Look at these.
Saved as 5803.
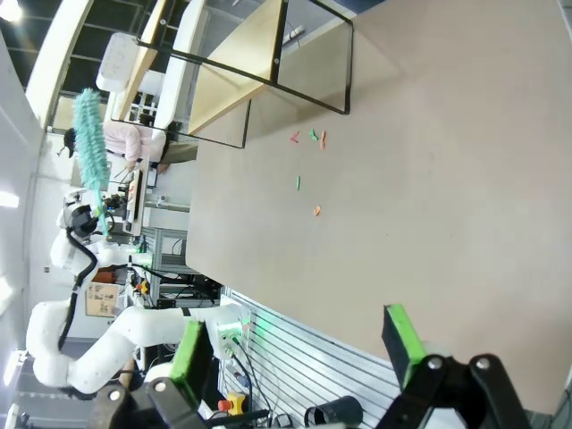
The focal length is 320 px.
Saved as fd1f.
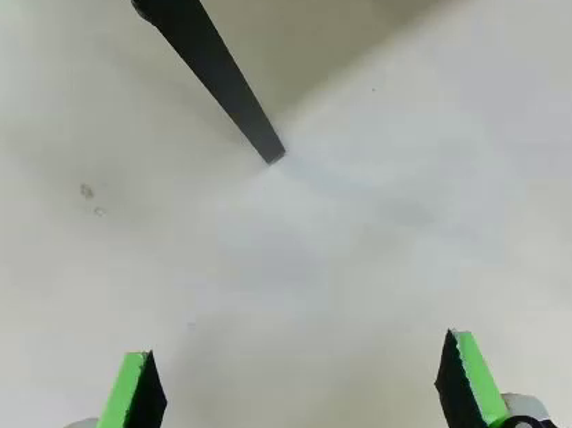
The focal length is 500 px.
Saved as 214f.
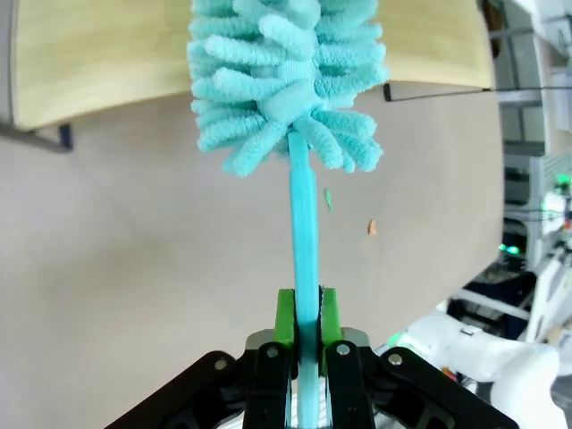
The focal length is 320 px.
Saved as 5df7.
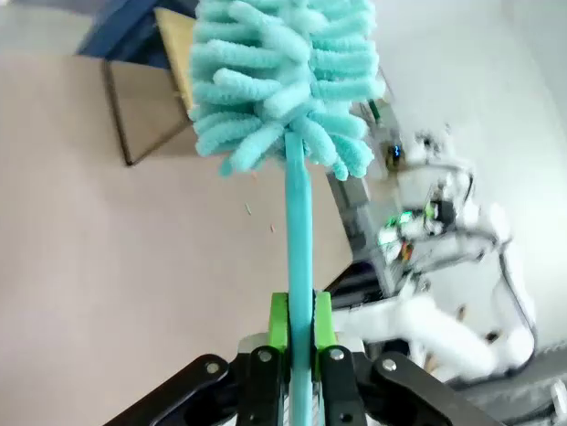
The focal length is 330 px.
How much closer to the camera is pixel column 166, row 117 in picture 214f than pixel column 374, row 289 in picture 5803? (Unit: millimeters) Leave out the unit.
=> 165
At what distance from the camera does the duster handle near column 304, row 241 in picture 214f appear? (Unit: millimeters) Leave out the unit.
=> 121
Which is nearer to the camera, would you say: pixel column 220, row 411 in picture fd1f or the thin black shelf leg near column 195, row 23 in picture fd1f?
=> thin black shelf leg near column 195, row 23 in picture fd1f
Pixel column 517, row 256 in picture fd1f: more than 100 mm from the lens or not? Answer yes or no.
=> yes
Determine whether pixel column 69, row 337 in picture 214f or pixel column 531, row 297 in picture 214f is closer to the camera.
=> pixel column 69, row 337 in picture 214f
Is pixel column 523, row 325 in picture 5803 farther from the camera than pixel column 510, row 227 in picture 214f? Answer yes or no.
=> no
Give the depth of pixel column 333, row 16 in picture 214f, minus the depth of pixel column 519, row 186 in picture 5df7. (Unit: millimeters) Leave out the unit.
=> -2648
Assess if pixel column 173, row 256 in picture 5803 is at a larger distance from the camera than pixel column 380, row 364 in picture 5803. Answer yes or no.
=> yes
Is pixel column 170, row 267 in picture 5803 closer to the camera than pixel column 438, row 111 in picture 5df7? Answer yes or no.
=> yes
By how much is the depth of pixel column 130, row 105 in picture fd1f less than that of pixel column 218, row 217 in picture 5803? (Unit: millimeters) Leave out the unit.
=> 696
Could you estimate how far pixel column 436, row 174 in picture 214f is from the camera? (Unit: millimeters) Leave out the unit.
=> 496
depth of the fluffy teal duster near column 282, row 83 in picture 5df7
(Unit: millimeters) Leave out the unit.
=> 110
